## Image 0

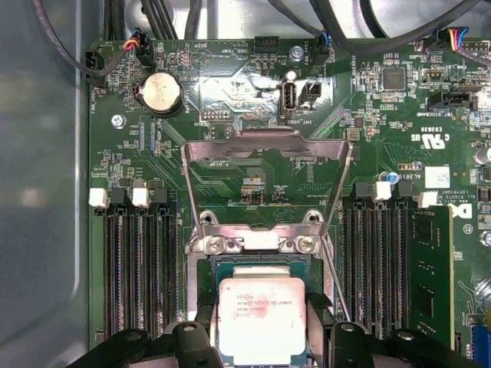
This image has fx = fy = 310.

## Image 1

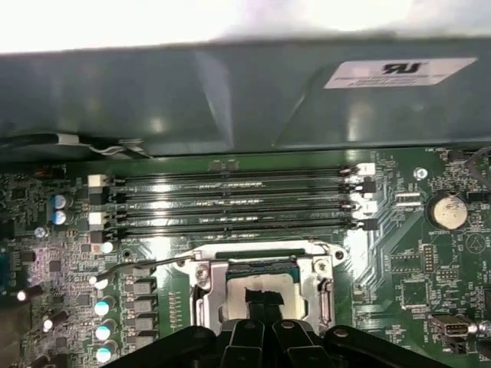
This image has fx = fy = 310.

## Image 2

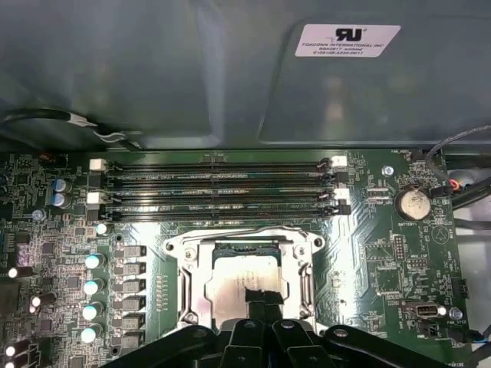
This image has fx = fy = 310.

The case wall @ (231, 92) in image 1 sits 0.085 m from the camera.
